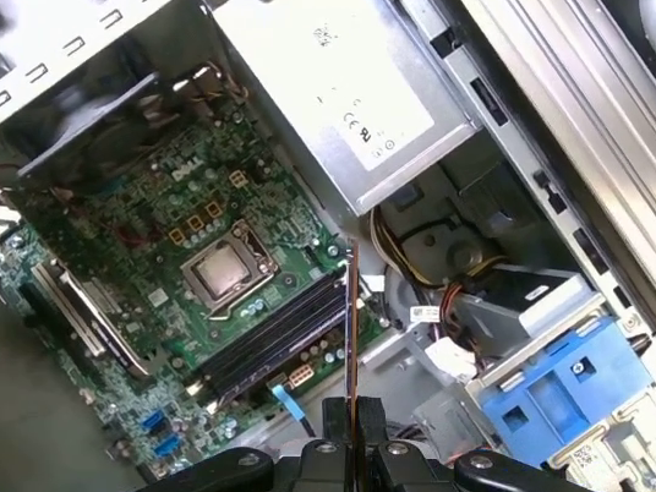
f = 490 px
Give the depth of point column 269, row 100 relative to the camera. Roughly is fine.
Close to 11 in.

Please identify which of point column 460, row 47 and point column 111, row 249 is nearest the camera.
Closer: point column 460, row 47

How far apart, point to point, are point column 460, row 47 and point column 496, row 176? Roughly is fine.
Roughly 3 in.

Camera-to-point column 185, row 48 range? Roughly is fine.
About 12 in.

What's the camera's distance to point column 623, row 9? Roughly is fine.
That's 16 in.

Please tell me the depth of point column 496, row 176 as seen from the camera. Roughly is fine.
I'd say 10 in.

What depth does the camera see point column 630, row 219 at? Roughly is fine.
17 in.

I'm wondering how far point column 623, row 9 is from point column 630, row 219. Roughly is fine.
My estimate is 7 in.

